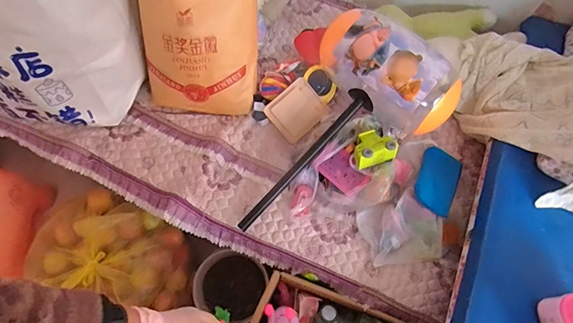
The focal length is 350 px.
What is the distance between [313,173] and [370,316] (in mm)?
359

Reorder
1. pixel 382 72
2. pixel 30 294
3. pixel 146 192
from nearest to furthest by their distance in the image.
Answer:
pixel 30 294, pixel 382 72, pixel 146 192

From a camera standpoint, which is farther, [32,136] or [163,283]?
[163,283]

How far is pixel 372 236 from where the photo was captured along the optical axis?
2.701ft

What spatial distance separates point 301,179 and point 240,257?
0.40m

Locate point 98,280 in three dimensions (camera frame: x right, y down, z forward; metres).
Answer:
(-0.516, 0.327, 0.958)

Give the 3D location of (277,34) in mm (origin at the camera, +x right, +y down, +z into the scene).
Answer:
(-28, -391, 1076)

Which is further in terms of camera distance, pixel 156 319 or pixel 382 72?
pixel 382 72

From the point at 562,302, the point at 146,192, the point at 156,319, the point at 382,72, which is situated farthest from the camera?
the point at 146,192

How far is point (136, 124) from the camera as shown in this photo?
3.027ft

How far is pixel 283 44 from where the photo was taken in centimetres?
107.1

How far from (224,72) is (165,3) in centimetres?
20.0

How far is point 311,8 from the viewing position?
1.12 metres

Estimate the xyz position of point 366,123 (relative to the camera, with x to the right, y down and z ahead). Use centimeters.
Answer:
(20.2, -9.6, 87.7)

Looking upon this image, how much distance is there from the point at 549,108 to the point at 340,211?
1.699 feet

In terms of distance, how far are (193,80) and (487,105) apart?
73.2 centimetres

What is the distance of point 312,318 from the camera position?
0.85 metres

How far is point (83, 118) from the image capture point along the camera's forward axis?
33.71 inches

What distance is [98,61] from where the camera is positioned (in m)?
0.79

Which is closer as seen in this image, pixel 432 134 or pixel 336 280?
pixel 336 280

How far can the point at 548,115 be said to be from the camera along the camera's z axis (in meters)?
0.77

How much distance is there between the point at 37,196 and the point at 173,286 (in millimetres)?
562

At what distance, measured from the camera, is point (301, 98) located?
3.058 ft
